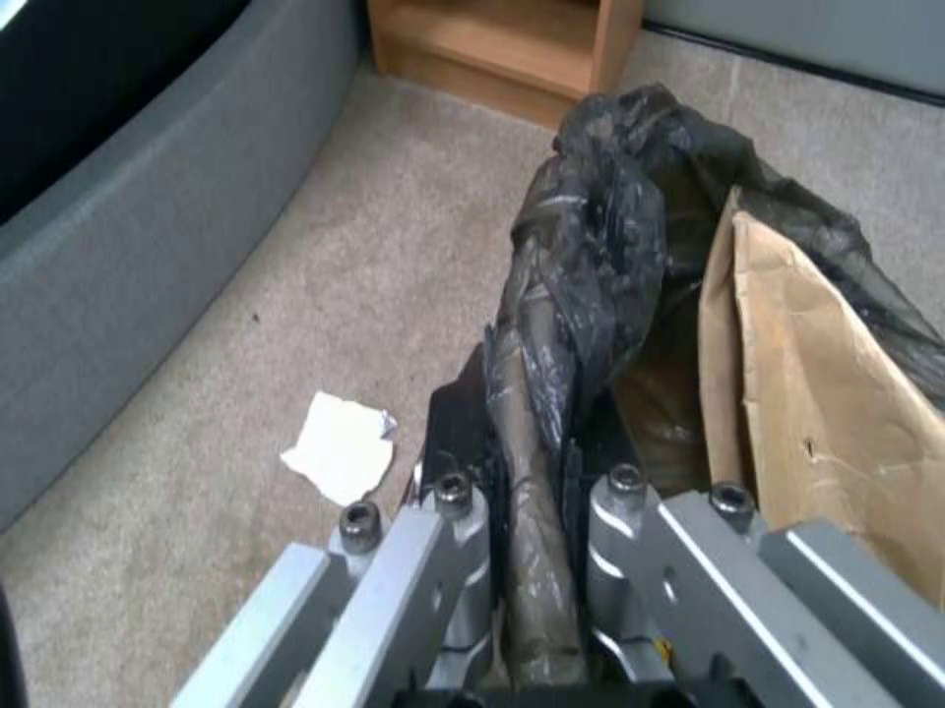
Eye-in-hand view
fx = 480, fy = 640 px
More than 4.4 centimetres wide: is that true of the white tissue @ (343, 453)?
yes
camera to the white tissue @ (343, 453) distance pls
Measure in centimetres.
I'd estimate 53.6 centimetres.
